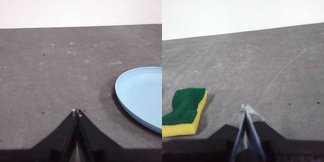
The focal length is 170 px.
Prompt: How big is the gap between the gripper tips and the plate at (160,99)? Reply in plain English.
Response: Estimated at 261 mm.

